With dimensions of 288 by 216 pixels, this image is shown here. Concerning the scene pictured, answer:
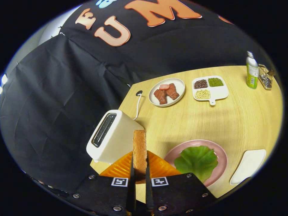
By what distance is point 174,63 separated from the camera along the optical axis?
640 mm

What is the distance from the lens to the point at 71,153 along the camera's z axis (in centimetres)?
63.1

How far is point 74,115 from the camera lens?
722 millimetres

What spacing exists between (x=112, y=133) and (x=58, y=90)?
0.78 m

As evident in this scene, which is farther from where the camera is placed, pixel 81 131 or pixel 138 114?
pixel 81 131

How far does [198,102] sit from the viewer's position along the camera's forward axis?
0.36 m

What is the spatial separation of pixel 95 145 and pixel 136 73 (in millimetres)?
879

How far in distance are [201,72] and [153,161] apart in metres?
0.59

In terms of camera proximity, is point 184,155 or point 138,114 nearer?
point 184,155

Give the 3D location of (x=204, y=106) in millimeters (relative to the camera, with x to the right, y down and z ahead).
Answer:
(239, -7, 338)

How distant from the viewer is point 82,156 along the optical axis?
0.70m

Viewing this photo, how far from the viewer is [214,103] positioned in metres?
0.31

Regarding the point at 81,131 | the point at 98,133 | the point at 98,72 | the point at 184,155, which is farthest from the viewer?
the point at 98,72

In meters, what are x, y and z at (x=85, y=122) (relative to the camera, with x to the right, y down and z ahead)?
(-0.549, 0.153, 0.806)

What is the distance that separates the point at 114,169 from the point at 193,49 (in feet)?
2.32

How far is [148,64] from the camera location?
760 mm

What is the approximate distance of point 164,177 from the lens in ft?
0.21

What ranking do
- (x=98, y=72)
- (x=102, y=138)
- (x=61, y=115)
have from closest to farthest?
(x=102, y=138)
(x=61, y=115)
(x=98, y=72)

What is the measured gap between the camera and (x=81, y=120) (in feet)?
2.54

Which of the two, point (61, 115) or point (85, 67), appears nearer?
point (61, 115)

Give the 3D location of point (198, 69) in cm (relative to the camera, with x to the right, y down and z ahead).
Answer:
(34.0, -27.3, 50.2)

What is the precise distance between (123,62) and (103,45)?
28.4 centimetres

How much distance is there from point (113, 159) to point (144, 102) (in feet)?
1.32
